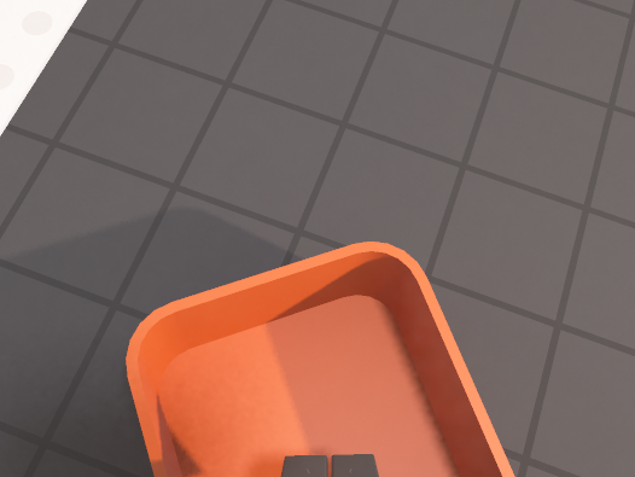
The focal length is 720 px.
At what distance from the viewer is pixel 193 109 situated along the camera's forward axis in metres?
0.244

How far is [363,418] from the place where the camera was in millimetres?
204

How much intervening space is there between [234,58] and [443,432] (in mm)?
143

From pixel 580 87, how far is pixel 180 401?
0.568ft

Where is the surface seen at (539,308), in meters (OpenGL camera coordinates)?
(0.069, -0.022, -0.223)

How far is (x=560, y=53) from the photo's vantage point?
0.262 meters

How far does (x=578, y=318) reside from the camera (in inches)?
8.76

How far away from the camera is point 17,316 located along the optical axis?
0.214m

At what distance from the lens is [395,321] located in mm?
216

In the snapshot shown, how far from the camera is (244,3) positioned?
26.3 centimetres

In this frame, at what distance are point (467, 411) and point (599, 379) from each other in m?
0.062

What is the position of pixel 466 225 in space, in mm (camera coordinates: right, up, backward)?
(48, 4, -233)

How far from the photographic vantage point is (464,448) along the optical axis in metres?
0.188

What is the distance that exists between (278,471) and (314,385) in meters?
0.025
